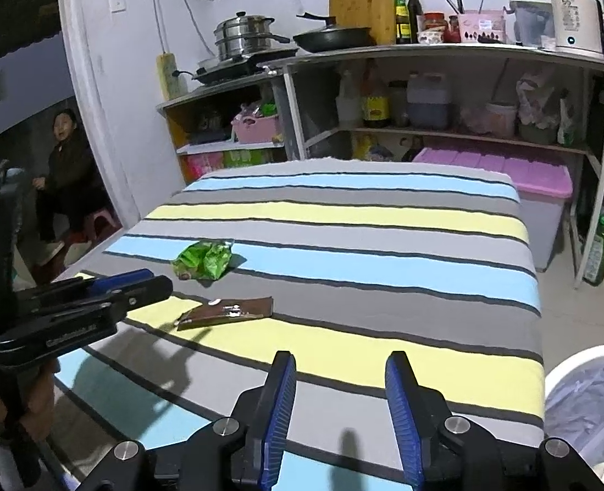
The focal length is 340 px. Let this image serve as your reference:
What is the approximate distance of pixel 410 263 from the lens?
303 mm

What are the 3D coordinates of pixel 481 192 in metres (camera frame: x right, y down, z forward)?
(0.234, -0.075, 0.398)

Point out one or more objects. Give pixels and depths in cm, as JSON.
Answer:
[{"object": "brown wrapper", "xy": [225, 314], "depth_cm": 28.9}, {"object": "green snack bag", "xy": [206, 260], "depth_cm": 35.4}, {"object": "person", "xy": [66, 161], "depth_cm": 162.4}]

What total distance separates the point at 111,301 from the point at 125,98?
4.811 feet

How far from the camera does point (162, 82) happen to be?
135.3cm

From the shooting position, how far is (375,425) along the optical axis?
177 mm

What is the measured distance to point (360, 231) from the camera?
0.37m

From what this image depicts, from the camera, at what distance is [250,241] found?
0.40m

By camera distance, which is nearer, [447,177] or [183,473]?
[183,473]

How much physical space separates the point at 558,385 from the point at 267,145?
46.69 inches

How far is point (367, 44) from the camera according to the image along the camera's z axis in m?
1.08

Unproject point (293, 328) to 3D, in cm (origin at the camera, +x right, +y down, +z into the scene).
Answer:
(-0.8, 6.6, 26.6)

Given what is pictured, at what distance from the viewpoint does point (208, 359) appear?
25.5 centimetres

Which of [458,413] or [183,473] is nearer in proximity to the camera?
[183,473]

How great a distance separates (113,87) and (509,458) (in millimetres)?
1654

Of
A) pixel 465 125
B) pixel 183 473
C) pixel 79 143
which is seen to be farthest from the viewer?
pixel 79 143

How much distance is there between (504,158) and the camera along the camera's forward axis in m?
0.99

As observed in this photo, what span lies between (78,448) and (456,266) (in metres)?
0.37
